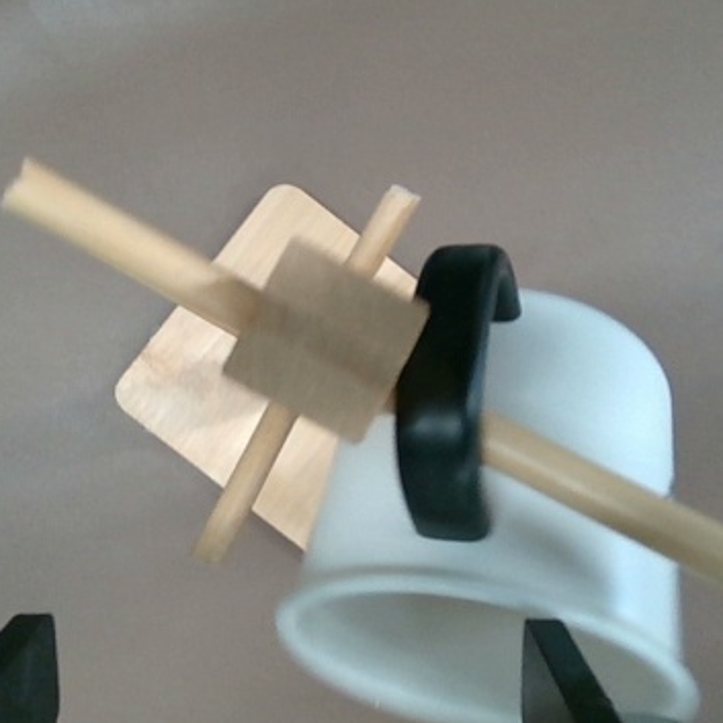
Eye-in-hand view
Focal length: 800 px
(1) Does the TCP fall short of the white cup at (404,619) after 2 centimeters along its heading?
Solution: Yes.
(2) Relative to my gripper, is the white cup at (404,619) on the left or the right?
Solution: right
